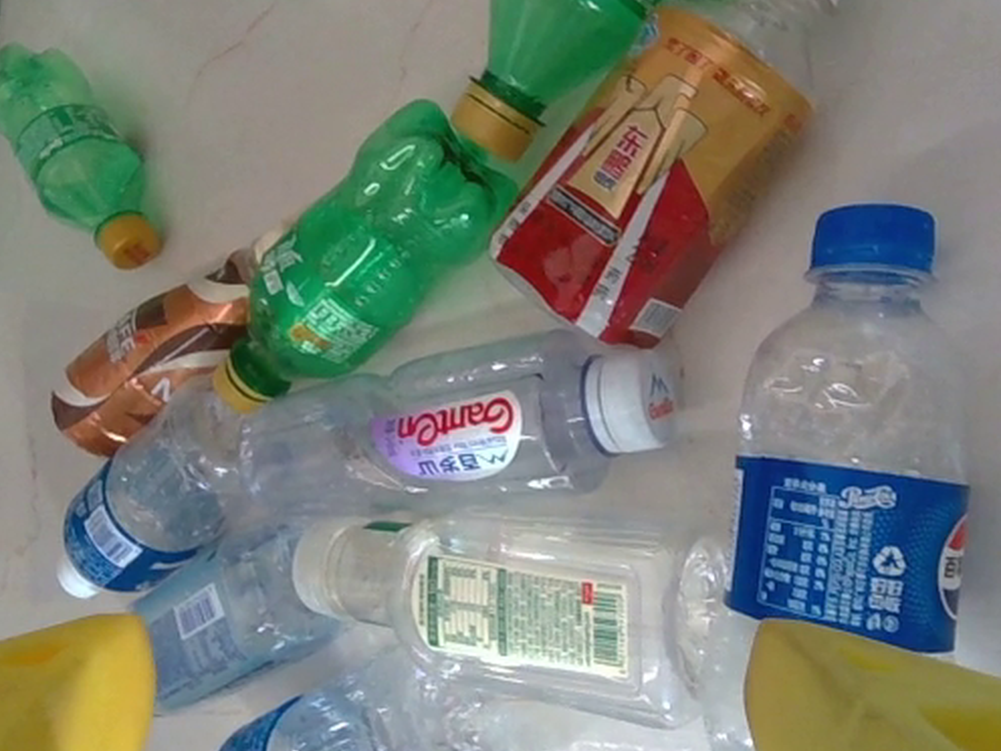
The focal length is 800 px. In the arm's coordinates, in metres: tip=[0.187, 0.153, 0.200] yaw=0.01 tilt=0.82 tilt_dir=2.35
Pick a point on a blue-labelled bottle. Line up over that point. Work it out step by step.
Blue-labelled bottle: pixel (848, 517)
Going straight down, the gripper lands at: (766, 546)
Gap right in the image ~ 0.019 m
Gap up in the image ~ 0.008 m
Image right, in the arm's axes = (cos(yaw), sin(yaw)) = (cos(0.01), sin(0.01)) = (1.000, 0.010)
Image up, in the arm's axes = (-sin(yaw), cos(yaw)) = (-0.010, 1.000)
Move = gap right * image right + gap up * image up = 0.019 * (1.000, 0.010) + 0.008 * (-0.010, 1.000) = (0.019, 0.008) m
Goal = tip + move = (0.187, 0.153) + (0.019, 0.008) = (0.206, 0.161) m
Length of the move = sqrt(0.019**2 + 0.008**2) = 0.021 m
Lined up before the move (within 0.02 m)? 0.021 >= 0.02, so no
